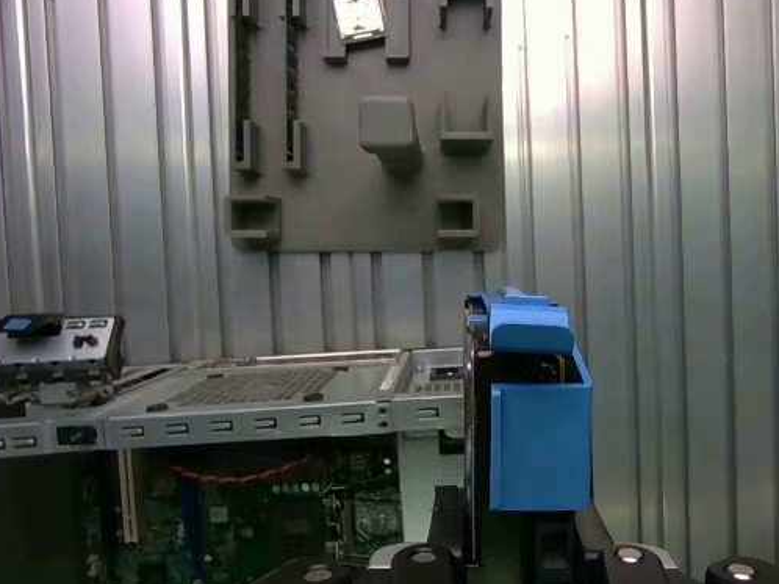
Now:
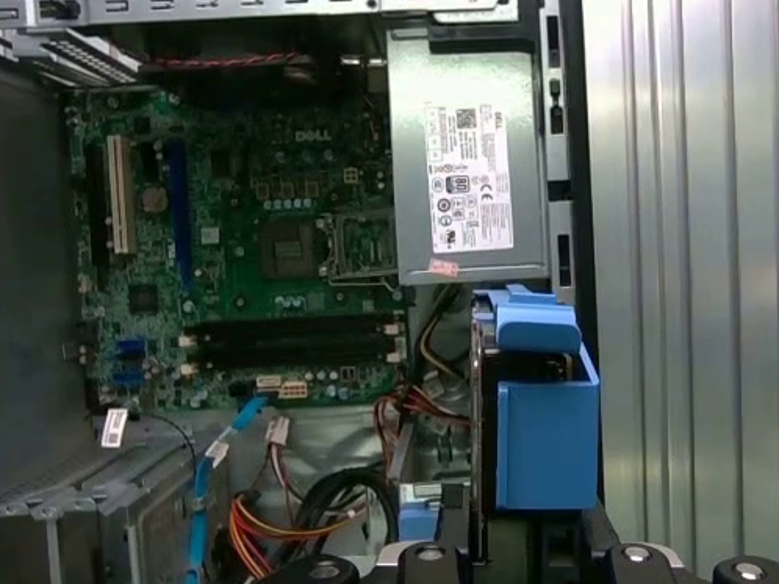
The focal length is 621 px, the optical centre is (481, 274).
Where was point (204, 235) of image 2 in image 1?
[213, 514]
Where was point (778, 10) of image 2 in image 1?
[777, 271]
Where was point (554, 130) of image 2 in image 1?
hidden
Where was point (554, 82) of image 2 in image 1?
hidden
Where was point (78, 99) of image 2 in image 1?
hidden
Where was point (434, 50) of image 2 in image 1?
[443, 449]
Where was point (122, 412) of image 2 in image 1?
out of view
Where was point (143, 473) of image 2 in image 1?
out of view
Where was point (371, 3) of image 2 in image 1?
[382, 425]
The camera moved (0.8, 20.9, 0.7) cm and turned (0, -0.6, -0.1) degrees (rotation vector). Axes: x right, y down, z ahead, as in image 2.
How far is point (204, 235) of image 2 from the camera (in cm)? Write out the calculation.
Match in image 1: (213, 514)
Lens distortion: small
Without the rotation = (213, 514) rotated by (0, 0.6, 0.1) degrees = (220, 512)
Disparity in y = 512 - 235 = 277 px
Pixels from centre = 512 - 274 = 238 px
Depth = (focal length · move down - pixels from centre · move ahead) / disparity = (621 · 20.9 - 238 · 0.7) / 277 = (12978.9 - 166.6) / 277 = 12812.3 / 277 = 46.3 cm
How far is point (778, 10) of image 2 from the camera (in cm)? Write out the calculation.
Match in image 1: (777, 271)
Lens distortion: small
Without the rotation = (777, 271) rotated by (0, 0.6, 0.1) degrees = (785, 272)
Disparity in y = 272 - 10 = 262 px
Pixels from centre = 272 - 274 = -2 px
Depth = (focal length · move down - pixels from centre · move ahead) / disparity = (621 · 20.9 - (-2) · 0.7) / 262 = (12978.9 - (-1.4)) / 262 = 12980.3 / 262 = 49.5 cm
